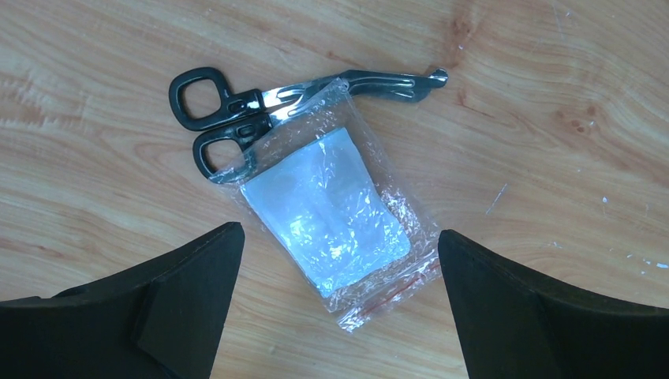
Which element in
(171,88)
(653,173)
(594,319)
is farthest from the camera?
(653,173)

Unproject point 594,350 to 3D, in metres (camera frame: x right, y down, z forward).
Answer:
(0.043, 0.027, 0.057)

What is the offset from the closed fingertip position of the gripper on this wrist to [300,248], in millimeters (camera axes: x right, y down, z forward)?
(-23, 14, 53)

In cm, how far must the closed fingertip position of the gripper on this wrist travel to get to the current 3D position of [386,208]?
6.0

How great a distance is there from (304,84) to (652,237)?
0.244m

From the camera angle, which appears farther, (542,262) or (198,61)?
(542,262)

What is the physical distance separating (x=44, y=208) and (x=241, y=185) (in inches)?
4.60

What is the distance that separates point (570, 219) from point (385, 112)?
0.456 feet

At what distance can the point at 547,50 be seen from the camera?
185 millimetres

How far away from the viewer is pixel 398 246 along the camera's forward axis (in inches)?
8.20

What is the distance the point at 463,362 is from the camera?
243 mm

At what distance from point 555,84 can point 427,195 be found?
0.309 feet

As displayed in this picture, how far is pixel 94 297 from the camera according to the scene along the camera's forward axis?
7.0 centimetres

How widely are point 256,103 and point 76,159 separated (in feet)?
0.352

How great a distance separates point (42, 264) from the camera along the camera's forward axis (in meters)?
0.206

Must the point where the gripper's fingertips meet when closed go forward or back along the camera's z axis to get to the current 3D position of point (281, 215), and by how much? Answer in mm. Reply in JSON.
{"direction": "forward", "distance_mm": 47}

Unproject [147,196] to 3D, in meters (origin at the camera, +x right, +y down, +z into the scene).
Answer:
(-0.112, 0.002, 0.197)

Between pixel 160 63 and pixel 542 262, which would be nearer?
pixel 160 63

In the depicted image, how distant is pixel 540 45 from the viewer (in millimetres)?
184

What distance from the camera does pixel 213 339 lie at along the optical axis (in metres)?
0.119

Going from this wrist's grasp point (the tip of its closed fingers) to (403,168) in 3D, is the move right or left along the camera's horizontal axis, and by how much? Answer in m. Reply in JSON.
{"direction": "right", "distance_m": 0.038}

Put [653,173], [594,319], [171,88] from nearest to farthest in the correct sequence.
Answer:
1. [594,319]
2. [171,88]
3. [653,173]

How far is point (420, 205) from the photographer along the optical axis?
205 mm

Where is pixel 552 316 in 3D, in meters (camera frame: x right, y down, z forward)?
(0.043, 0.025, 0.068)

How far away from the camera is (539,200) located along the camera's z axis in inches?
8.26

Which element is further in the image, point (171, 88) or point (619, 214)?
point (619, 214)

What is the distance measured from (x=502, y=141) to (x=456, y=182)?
1.38 inches
